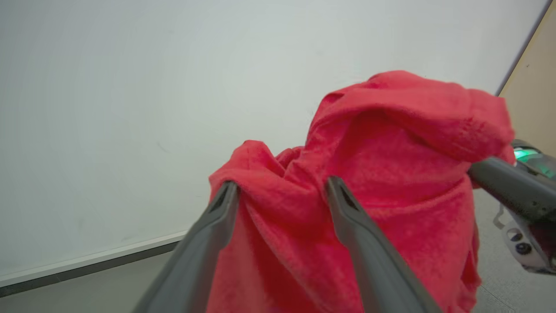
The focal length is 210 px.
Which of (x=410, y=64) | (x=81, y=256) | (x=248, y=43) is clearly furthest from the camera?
(x=410, y=64)

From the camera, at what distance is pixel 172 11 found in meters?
0.374

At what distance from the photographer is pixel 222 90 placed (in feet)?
1.613

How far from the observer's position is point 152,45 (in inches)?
15.20

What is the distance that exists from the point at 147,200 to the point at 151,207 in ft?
0.091

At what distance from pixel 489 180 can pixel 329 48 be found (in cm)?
53.4

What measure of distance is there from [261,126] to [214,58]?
20.9 centimetres

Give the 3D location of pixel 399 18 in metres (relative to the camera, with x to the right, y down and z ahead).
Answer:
(0.366, -0.441, 0.618)

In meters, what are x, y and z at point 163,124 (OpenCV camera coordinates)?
(-0.253, -0.092, 0.468)

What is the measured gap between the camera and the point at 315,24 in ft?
1.685

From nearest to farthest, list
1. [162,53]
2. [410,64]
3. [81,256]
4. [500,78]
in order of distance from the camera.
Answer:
[162,53], [81,256], [410,64], [500,78]

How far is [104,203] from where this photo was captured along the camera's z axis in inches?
19.40

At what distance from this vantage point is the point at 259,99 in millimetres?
550

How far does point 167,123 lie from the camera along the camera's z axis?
47.1 cm

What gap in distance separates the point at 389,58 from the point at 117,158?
826mm

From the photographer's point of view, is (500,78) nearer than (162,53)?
No

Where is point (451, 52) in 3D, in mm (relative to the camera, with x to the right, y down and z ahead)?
(690, -448, 811)

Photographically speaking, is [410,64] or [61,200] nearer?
[61,200]

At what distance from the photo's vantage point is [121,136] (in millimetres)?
438

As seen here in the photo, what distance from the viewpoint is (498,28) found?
2.883 ft

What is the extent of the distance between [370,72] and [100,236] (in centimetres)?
91.4

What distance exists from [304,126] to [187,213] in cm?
44.7
